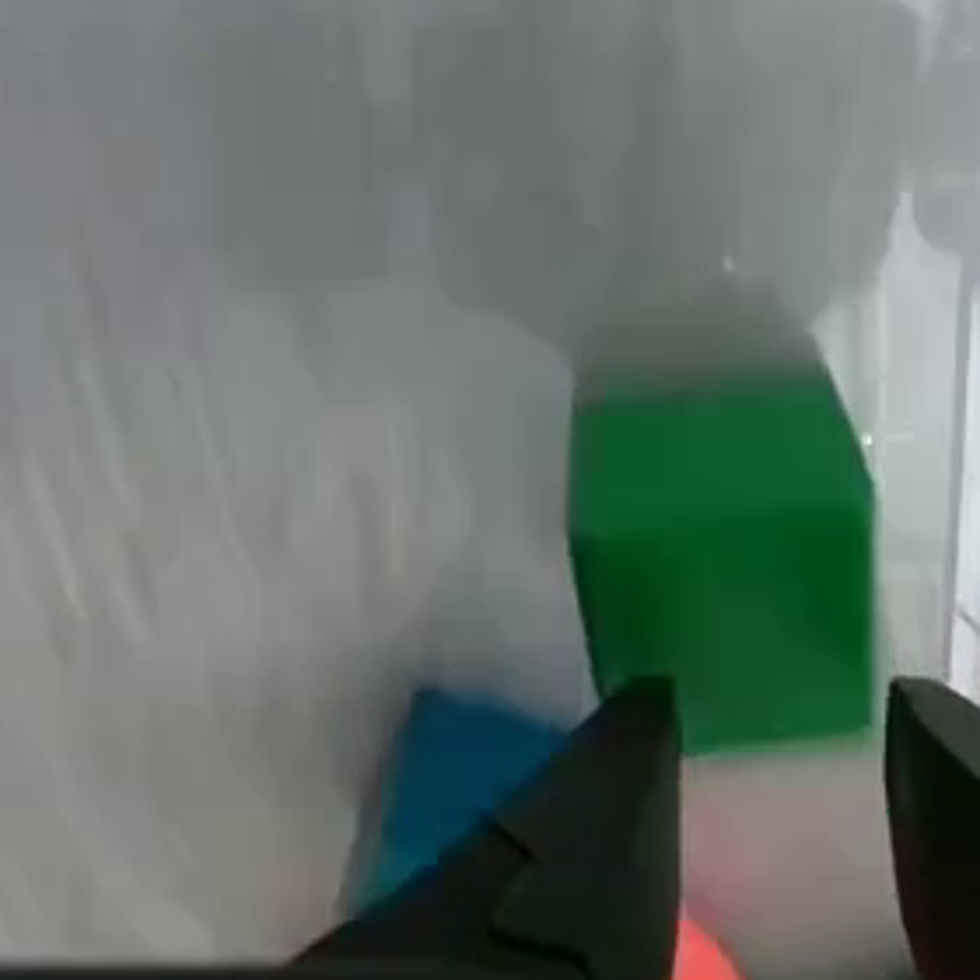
How wide should I open the fingers to get around the green block near 719,484? Use mm. Digits only. Answer: 28
Work out which of the blue block near 477,747 and the green block near 719,484 is closer to the camera. Answer: green block
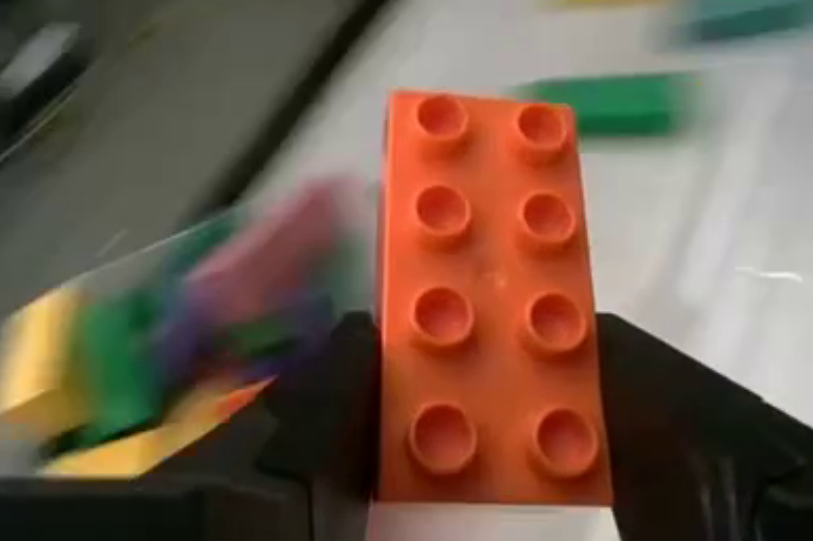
How wide should I open the fingers to get around the long orange block near 493,438? Use mm. Digits only. Answer: 30
